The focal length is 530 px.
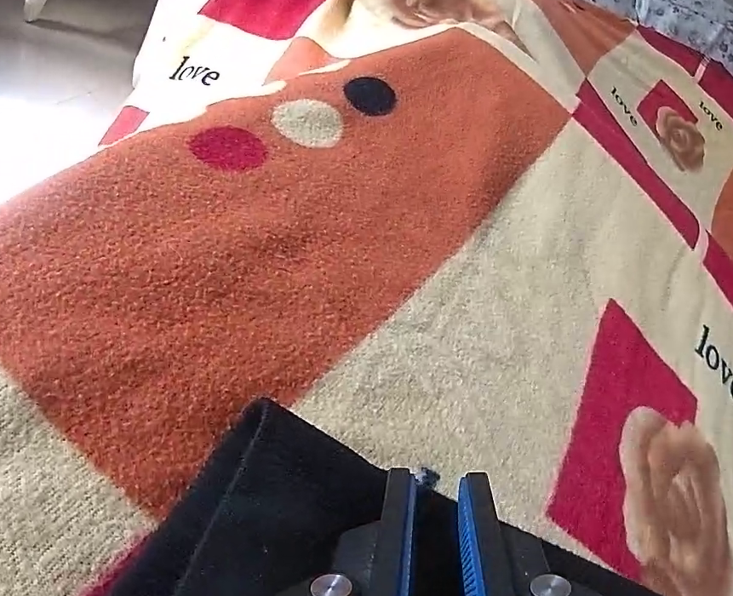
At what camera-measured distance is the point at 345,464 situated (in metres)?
0.119

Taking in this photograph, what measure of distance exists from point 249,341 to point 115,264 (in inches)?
1.73

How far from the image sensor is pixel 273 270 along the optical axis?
162 mm

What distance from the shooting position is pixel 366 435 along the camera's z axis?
0.142 metres

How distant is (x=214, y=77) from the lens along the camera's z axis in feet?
1.301

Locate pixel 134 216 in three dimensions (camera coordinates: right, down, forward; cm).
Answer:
(-7.0, -2.6, 14.6)

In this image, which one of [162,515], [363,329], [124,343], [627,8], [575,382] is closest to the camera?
[162,515]

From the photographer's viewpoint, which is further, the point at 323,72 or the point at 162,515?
the point at 323,72

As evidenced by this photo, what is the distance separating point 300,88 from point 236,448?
0.185m

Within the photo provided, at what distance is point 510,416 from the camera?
17.9 cm

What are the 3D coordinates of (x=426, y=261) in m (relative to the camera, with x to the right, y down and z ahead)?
(0.024, -0.015, 0.208)

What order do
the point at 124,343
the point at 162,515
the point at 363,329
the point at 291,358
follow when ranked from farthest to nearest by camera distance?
the point at 363,329 → the point at 291,358 → the point at 124,343 → the point at 162,515

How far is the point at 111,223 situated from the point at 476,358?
133mm

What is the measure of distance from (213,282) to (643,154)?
1.931ft

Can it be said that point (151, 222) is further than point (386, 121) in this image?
No

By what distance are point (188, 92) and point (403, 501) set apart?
1.288 ft

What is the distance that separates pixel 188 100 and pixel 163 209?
283 millimetres

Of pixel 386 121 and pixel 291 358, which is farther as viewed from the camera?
pixel 386 121

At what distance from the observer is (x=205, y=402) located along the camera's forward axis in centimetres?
12.1

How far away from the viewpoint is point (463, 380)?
0.178m

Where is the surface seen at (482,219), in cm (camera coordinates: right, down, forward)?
(5.5, -3.9, 24.9)

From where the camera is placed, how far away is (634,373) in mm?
246

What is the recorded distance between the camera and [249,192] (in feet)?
0.586
